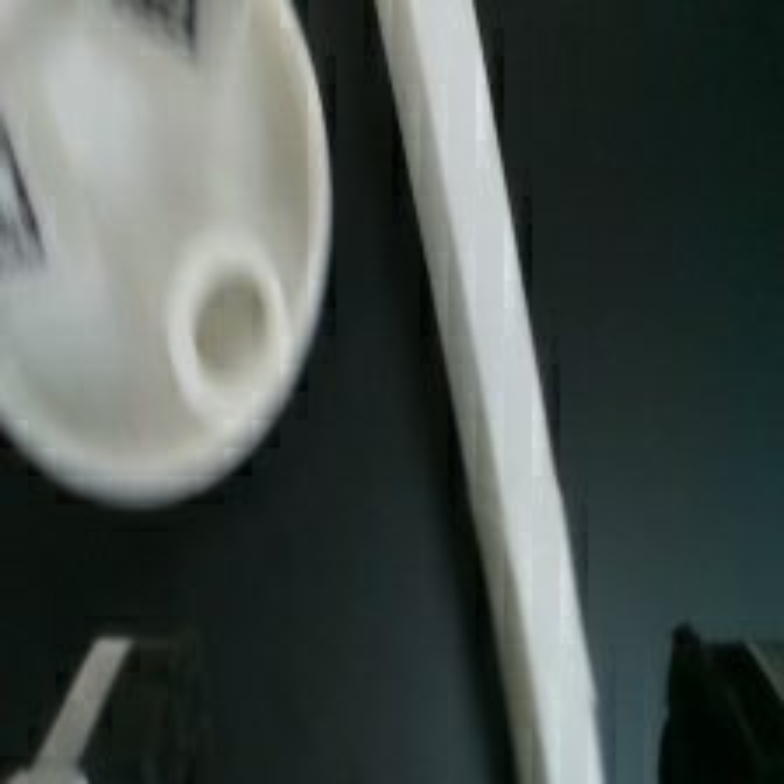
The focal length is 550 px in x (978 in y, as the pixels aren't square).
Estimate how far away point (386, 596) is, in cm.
20.9
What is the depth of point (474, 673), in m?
0.22
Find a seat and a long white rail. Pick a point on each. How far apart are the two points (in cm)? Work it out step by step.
Seat: pixel (141, 211), depth ≈ 16.9 cm
Long white rail: pixel (484, 386), depth ≈ 18.3 cm
Offset across the image ≈ 11.1 cm
Depth offset = 18.3 - 16.9 = 1.4 cm
Straight-line distance = √(offset across the image² + depth offset²) = √(11.1² + 1.4²) = 11.2 cm
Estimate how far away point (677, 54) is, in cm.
23.4
